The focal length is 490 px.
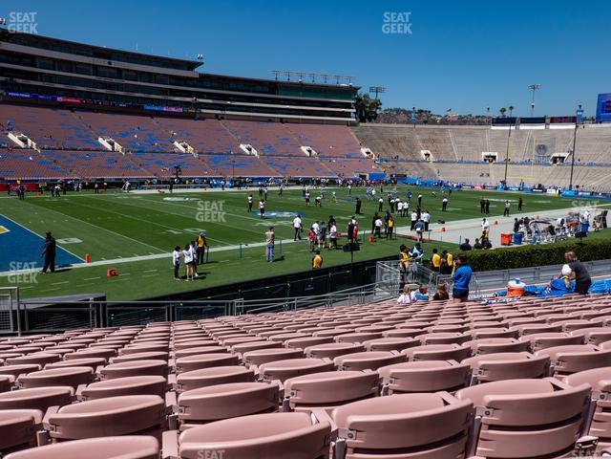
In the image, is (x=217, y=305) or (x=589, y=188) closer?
(x=217, y=305)

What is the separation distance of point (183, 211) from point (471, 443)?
36.0m

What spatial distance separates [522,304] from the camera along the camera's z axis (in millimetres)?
10570

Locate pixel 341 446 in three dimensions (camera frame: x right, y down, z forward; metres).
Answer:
(0.16, 0.97, 2.18)

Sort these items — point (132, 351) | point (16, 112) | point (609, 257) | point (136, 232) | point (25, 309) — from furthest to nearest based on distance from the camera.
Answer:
point (16, 112) → point (136, 232) → point (609, 257) → point (25, 309) → point (132, 351)

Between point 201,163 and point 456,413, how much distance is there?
222 feet

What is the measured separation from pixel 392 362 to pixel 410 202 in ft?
146

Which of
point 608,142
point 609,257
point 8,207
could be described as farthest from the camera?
point 608,142

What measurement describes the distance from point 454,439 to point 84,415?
179 cm

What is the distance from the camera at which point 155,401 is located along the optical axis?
266cm

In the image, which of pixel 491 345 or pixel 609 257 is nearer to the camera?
pixel 491 345

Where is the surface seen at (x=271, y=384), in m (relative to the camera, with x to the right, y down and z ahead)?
(-0.20, 0.90, 2.81)

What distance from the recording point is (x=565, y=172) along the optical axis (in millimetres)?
75750

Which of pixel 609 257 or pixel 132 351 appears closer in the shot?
pixel 132 351

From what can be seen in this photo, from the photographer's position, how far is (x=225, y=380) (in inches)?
131

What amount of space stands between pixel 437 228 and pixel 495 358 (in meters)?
29.4

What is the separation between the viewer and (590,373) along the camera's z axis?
2.94 m

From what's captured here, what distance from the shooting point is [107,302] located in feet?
38.2

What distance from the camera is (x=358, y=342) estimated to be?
5.29 metres

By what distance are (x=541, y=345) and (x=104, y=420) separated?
3742 mm

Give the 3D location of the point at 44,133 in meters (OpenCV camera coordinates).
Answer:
(-33.32, -12.24, 62.00)

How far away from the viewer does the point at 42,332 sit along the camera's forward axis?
450 inches

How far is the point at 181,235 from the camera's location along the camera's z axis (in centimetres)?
2739
